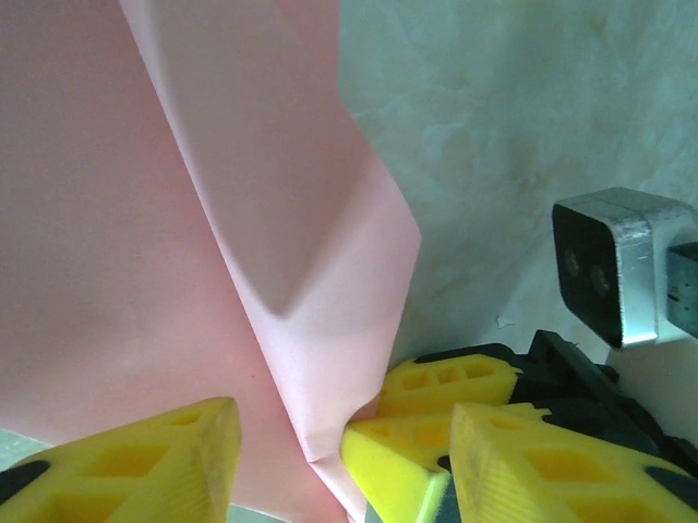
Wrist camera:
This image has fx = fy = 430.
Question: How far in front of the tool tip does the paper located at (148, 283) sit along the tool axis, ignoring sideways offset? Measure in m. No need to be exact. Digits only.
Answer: 0.03

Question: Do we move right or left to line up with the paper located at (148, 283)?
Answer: left

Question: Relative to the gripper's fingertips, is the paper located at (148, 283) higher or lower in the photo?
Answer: higher

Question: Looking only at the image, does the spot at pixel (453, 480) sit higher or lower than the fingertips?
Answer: lower

